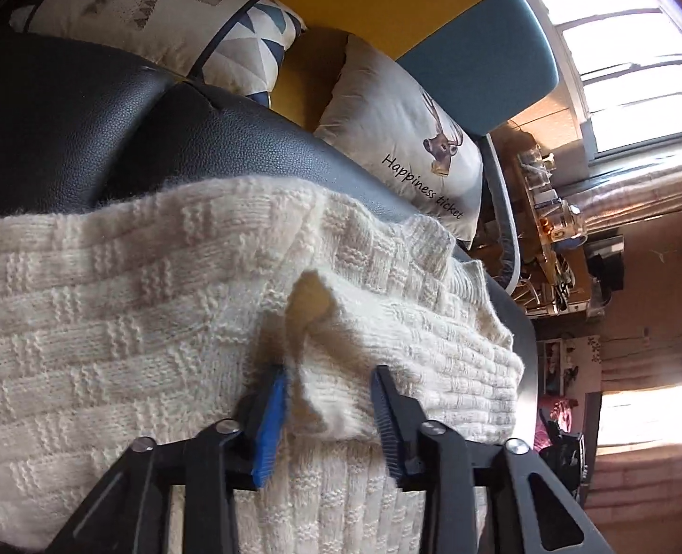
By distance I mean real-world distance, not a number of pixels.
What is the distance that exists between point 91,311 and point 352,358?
0.114 metres

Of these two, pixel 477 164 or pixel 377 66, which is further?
pixel 477 164

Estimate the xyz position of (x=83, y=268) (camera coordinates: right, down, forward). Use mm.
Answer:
(-99, -5, 79)

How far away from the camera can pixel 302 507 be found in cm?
11.0

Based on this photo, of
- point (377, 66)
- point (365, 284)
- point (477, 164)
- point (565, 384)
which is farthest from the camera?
point (565, 384)

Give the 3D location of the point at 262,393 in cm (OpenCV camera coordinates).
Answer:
(-2.7, 4.0, 9.2)

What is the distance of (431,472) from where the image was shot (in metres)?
0.061

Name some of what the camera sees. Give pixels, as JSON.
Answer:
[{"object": "black leather seat", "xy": [94, 120]}]

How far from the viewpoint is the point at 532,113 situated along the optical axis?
86.3 centimetres

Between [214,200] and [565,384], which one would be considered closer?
[214,200]

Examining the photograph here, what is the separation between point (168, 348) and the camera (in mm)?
95

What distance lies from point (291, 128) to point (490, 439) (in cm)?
37.2

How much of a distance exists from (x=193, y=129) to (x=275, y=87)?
0.385 m

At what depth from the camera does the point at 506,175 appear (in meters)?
1.110

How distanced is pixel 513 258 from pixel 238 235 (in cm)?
68.4

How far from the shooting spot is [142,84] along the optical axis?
11.5 centimetres

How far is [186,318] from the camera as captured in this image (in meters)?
0.100

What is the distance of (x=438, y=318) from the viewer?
225 millimetres
